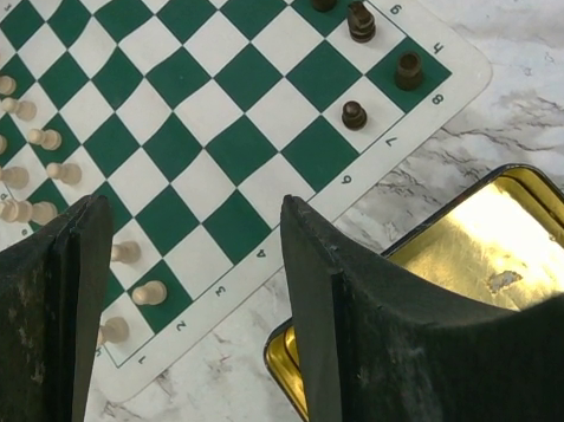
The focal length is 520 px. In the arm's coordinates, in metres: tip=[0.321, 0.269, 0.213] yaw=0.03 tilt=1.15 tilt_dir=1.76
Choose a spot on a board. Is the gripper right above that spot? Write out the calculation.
Board: pixel (176, 60)
Going straight down, the gripper lands at: (309, 242)
Error right in the picture ~ -0.090 m
Error up in the picture ~ 0.135 m
Picture right, in the arm's axes = (cos(yaw), sin(yaw)) = (cos(0.03), sin(0.03)) = (1.000, 0.030)
Picture up, in the arm's axes = (-sin(yaw), cos(yaw)) = (-0.030, 1.000)
Move = error right * picture right + error up * picture up = -0.090 * (1.000, 0.030) + 0.135 * (-0.030, 1.000) = (-0.094, 0.132) m
New position = tip + move = (0.321, 0.269) + (-0.094, 0.132) = (0.227, 0.401) m
Length of the move = sqrt((-0.094)**2 + 0.132**2) = 0.162 m
Lined up (within 0.02 m)? 0.162 >= 0.02, so no
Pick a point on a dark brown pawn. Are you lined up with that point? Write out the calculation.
Dark brown pawn: pixel (361, 17)
Going straight down, the gripper lands at: (309, 242)
Error right in the picture ~ 0.046 m
Error up in the picture ~ 0.128 m
Picture right, in the arm's axes = (cos(yaw), sin(yaw)) = (cos(0.03), sin(0.03)) = (1.000, 0.030)
Picture up, in the arm's axes = (-sin(yaw), cos(yaw)) = (-0.030, 1.000)
Move = error right * picture right + error up * picture up = 0.046 * (1.000, 0.030) + 0.128 * (-0.030, 1.000) = (0.042, 0.129) m
New position = tip + move = (0.321, 0.269) + (0.042, 0.129) = (0.363, 0.398) m
Length of the move = sqrt(0.042**2 + 0.129**2) = 0.136 m
Lined up (within 0.02 m)? 0.136 >= 0.02, so no
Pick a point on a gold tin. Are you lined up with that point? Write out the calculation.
Gold tin: pixel (506, 247)
Going straight down, the gripper lands at: (309, 242)
Error right in the picture ~ 0.111 m
Error up in the picture ~ -0.007 m
Picture right, in the arm's axes = (cos(yaw), sin(yaw)) = (cos(0.03), sin(0.03)) = (1.000, 0.030)
Picture up, in the arm's axes = (-sin(yaw), cos(yaw)) = (-0.030, 1.000)
Move = error right * picture right + error up * picture up = 0.111 * (1.000, 0.030) + (-0.007) * (-0.030, 1.000) = (0.111, -0.004) m
New position = tip + move = (0.321, 0.269) + (0.111, -0.004) = (0.432, 0.265) m
Length of the move = sqrt(0.111**2 + (-0.004)**2) = 0.111 m
Lined up (within 0.02 m)? 0.111 >= 0.02, so no
